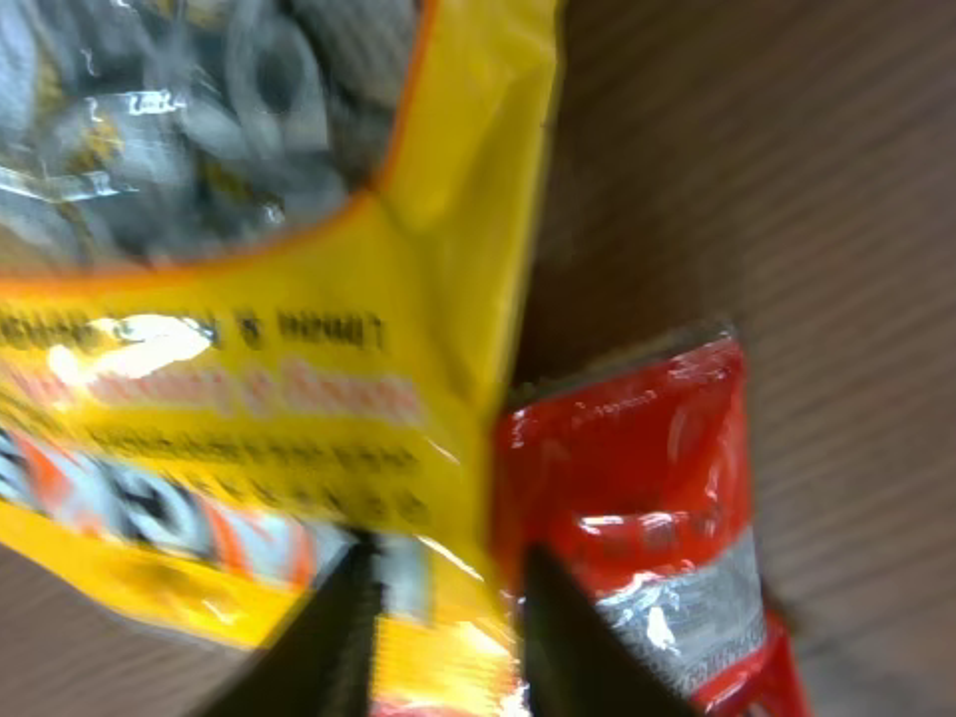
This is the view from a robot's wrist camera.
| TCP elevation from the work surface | 3.8 centimetres |
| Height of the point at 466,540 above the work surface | 4.2 centimetres |
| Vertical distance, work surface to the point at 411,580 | 4.2 centimetres |
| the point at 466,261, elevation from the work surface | 3.1 centimetres |
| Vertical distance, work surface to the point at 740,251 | 0.0 centimetres |
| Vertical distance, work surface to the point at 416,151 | 2.9 centimetres |
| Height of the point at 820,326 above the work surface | 0.0 centimetres |
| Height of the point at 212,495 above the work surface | 3.9 centimetres |
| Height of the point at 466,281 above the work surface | 3.2 centimetres |
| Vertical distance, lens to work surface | 10.3 centimetres |
